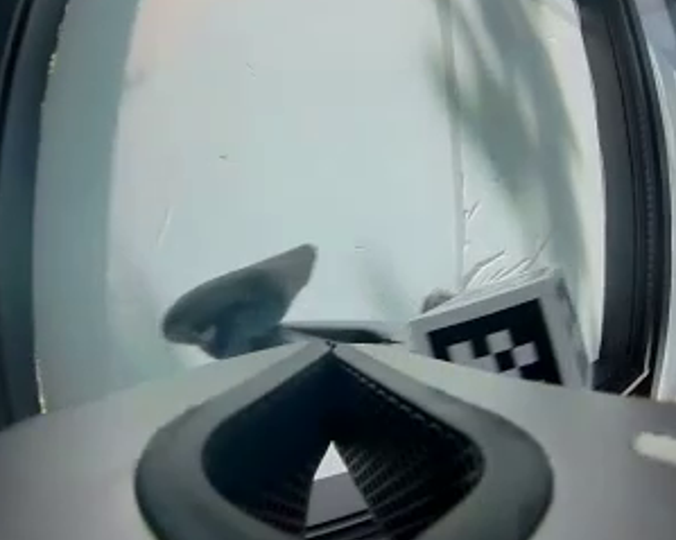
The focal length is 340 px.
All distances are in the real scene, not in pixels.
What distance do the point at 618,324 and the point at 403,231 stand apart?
1.621 feet

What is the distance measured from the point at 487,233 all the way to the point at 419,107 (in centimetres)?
17.5

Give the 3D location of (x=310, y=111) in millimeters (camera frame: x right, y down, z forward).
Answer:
(-24, -143, 287)

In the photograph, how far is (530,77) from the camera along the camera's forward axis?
420mm

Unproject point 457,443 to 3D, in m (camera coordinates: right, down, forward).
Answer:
(0.025, 0.037, 0.071)

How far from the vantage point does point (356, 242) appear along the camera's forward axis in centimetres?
32.6

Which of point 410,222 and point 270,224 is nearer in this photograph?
point 270,224

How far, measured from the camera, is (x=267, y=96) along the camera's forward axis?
0.876ft

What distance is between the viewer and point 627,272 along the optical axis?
0.51 meters

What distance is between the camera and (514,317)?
0.15 m

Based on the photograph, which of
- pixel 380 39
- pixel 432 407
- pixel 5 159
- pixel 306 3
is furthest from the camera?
pixel 380 39

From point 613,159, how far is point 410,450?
67.4 centimetres

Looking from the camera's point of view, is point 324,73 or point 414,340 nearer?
point 414,340

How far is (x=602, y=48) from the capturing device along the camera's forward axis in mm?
465

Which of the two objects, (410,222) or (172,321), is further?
(410,222)

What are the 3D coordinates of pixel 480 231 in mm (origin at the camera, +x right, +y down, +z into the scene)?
(171, -41, 396)

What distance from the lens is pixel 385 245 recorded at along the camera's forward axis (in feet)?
1.12

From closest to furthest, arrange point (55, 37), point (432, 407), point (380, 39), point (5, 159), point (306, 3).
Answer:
point (432, 407), point (5, 159), point (55, 37), point (306, 3), point (380, 39)

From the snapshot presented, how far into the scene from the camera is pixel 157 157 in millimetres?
237

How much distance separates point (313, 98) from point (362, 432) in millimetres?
277

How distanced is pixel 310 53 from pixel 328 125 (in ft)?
0.24

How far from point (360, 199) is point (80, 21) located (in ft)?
0.98

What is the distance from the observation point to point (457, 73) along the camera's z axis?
1.169ft
